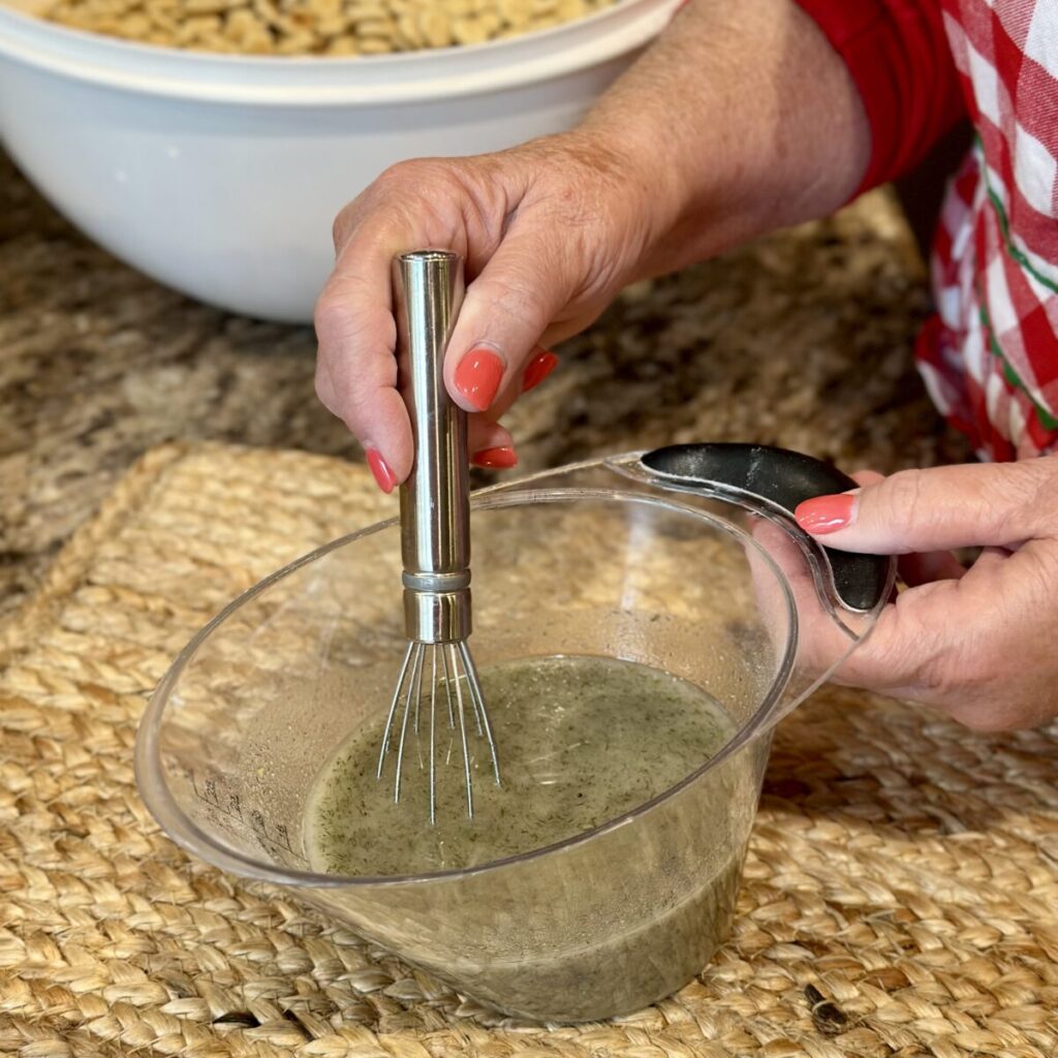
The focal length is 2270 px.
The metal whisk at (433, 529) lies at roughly 48 centimeters from the camera.
